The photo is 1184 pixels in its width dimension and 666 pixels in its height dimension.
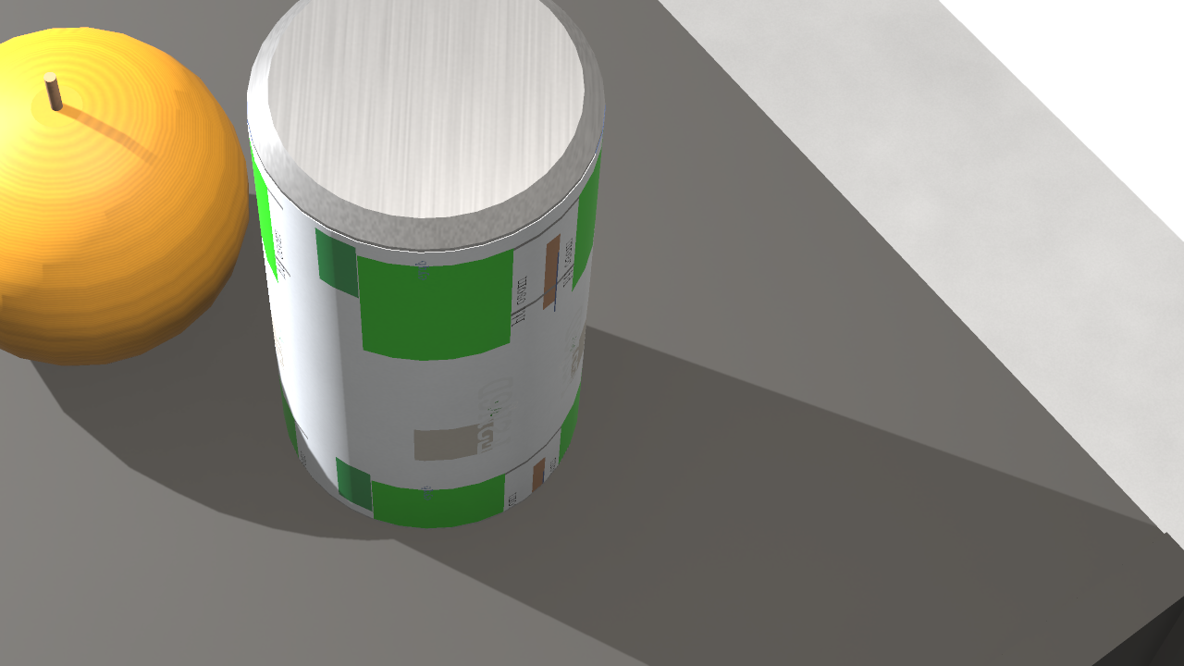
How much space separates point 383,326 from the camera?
0.466 meters

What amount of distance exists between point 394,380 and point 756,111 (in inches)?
6.24

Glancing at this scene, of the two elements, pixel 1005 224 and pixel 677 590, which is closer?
pixel 677 590

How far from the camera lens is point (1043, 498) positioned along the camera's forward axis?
555 millimetres

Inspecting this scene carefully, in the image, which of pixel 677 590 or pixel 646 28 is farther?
pixel 646 28

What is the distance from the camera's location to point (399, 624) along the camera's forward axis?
1.745 feet

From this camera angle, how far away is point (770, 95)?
0.906 meters

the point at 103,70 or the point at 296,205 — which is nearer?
the point at 296,205

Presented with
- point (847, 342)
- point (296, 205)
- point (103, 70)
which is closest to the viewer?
point (296, 205)

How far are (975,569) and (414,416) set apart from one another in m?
0.134

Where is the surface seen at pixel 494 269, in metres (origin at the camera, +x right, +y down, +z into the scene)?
(-0.018, -0.012, 0.452)

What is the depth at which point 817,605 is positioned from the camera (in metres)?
0.539

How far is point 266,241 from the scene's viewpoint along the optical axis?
1.565 ft

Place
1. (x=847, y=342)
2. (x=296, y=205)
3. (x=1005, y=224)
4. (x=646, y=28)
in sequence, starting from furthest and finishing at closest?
1. (x=1005, y=224)
2. (x=646, y=28)
3. (x=847, y=342)
4. (x=296, y=205)

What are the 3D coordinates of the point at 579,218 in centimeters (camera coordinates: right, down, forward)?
(-0.2, -2.1, 46.3)

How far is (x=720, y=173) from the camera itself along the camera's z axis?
595 mm

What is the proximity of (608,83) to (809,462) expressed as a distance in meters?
0.112

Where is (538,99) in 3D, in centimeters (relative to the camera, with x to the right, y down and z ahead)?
(-1.0, -4.3, 45.4)

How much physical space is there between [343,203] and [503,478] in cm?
10.5

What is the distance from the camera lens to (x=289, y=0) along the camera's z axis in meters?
0.615

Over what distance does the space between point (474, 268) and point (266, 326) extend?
0.130 metres

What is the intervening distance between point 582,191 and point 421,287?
0.034 metres

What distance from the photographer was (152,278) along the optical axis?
1.699ft
